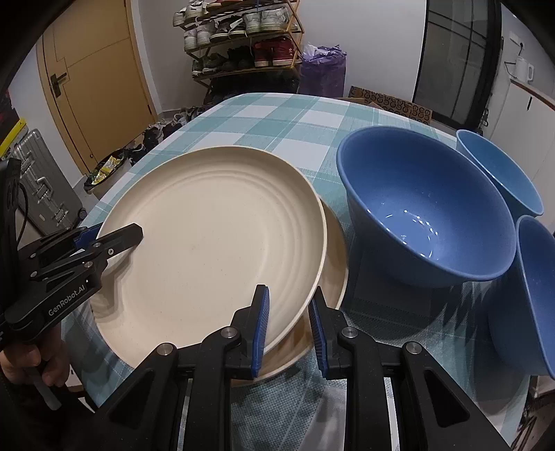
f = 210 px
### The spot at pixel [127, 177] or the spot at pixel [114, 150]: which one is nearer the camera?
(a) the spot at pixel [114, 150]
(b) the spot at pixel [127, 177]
b

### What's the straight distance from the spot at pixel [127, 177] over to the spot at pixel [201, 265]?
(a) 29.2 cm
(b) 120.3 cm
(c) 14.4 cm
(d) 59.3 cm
a

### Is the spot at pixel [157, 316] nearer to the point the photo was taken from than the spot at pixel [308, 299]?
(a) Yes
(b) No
b

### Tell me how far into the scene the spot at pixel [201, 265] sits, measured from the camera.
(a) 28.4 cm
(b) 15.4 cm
b

